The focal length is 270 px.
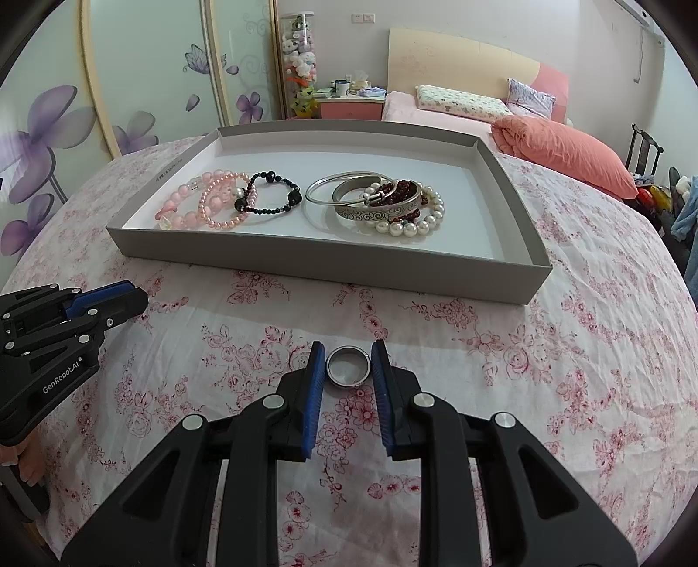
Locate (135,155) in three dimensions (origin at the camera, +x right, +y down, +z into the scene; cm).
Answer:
(-45.1, -27.1, 38.8)

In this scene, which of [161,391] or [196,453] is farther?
[161,391]

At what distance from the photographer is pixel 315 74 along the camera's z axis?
5.239ft

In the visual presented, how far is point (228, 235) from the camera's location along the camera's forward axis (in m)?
0.137

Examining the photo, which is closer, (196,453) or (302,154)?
(196,453)

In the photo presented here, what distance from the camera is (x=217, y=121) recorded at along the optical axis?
4.012 feet

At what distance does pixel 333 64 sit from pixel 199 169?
2048mm

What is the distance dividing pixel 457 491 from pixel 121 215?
28.0 cm

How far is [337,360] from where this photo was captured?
126mm

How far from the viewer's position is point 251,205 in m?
0.204

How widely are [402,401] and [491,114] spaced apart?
1.834 meters

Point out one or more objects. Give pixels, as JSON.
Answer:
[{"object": "plain silver ring", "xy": [347, 367]}, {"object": "coral-orange duvet", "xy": [567, 148]}]

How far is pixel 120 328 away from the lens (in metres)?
0.136

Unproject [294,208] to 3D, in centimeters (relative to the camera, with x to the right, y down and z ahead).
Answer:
(-4.3, -5.9, 20.4)

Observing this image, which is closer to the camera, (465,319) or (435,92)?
(465,319)

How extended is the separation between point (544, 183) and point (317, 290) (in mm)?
310

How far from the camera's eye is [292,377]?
90 mm

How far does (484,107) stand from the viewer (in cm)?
127.2
